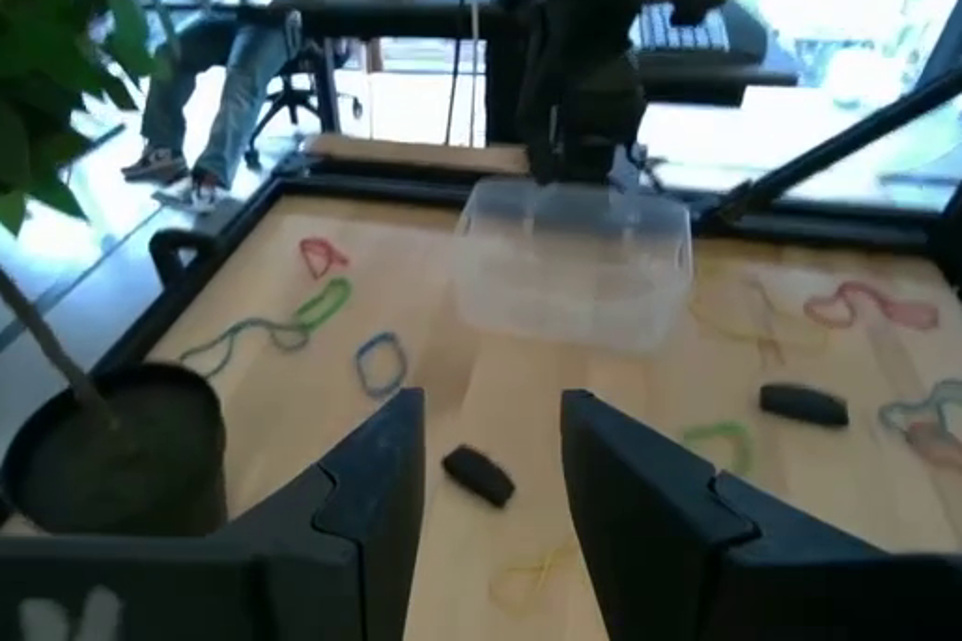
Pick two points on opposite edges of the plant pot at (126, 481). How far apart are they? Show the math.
Real size ~ 12.4 cm
Edges: (8, 449), (223, 449)
Apparent size = 223 - 8 = 215 px
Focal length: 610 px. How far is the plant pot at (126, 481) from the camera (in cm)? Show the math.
Depth = focal length * real size / apparent size = 610 * 12.4 / 215 = 35.2 cm
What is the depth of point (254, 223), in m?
0.696
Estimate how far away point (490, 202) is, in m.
0.620
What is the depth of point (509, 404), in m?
0.479
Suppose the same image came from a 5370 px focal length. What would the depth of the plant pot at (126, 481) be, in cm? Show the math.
Depth = focal length * real size / apparent size = 5370 * 12.4 / 215 = 309.7 cm
